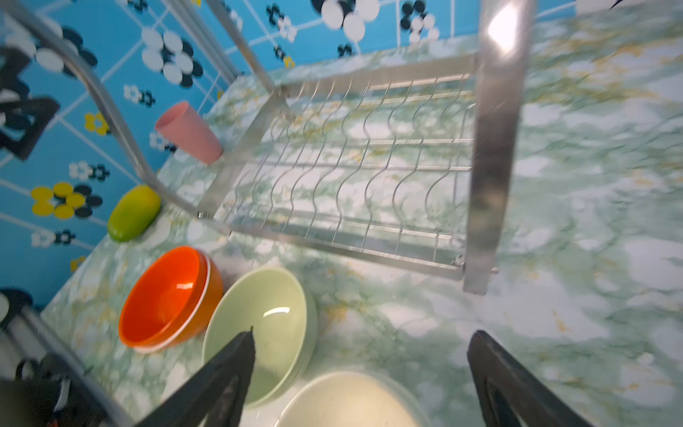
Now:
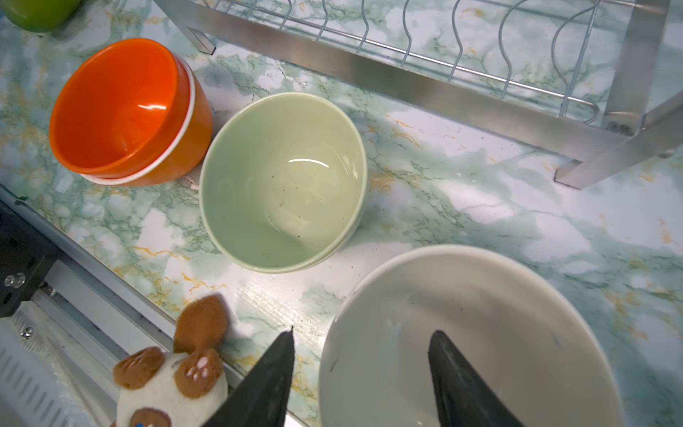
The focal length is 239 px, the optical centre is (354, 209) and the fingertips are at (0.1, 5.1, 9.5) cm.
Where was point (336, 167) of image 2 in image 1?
[292, 314]
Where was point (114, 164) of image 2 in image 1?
[154, 335]
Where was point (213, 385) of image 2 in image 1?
out of view
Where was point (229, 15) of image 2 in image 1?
[232, 223]
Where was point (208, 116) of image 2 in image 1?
[220, 283]
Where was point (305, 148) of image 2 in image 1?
[273, 304]
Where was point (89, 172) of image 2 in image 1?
[137, 344]
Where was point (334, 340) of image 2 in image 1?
out of view
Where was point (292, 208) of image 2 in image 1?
[263, 349]
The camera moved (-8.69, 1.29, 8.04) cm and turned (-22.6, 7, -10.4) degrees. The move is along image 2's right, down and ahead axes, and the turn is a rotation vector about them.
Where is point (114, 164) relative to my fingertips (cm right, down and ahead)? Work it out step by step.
Same point in image 1: (154, 335)
Lens distortion: small, but non-square pixels can throw off triangulation
Depth by eye: about 16.7 cm
Right of the camera: about -16.9 cm
Down from the camera: about -2.9 cm
Offset = (right, down, depth) - fingertips = (-16.9, -2.9, 16.7) - (0.1, 5.1, 9.5) = (-17.0, -8.0, 7.2) cm
Between the fingers? no
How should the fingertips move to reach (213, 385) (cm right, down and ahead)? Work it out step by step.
Same point in image 1: out of view, so can't triangulate
Depth by eye: about 16.5 cm
Right of the camera: about -9.8 cm
Down from the camera: about 11.4 cm
Offset = (right, down, depth) - fingertips = (-9.8, 11.4, 16.5) - (0.1, 5.1, 9.5) = (-9.9, 6.3, 7.0) cm
Between the fingers? no
